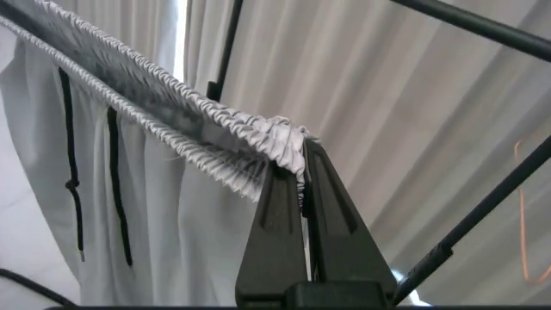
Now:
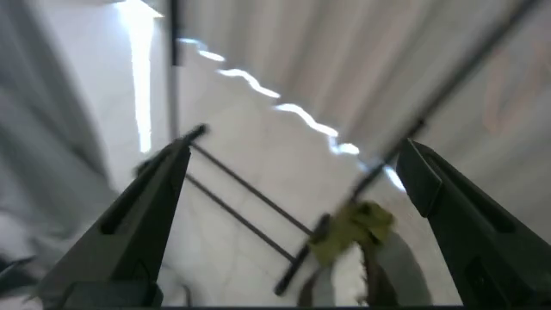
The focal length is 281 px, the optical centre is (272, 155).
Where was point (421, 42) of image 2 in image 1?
[432, 157]
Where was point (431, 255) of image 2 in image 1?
out of view
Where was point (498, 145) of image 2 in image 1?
[525, 269]
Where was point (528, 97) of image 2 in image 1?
[548, 220]
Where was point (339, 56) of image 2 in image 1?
[352, 161]
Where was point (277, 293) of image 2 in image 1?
out of view
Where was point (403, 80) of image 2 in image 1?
[415, 190]
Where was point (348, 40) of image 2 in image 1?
[361, 148]
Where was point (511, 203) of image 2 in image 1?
out of view
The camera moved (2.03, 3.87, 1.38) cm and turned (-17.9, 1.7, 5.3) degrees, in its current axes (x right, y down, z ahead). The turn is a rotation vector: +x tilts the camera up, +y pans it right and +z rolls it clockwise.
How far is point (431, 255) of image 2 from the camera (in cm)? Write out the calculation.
Same point in image 1: out of view, so can't triangulate
Estimated depth ~ 83.9 cm
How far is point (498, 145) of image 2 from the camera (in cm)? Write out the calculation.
Same point in image 1: (525, 269)
Lens distortion: too large to triangulate
Estimated depth ~ 115.5 cm
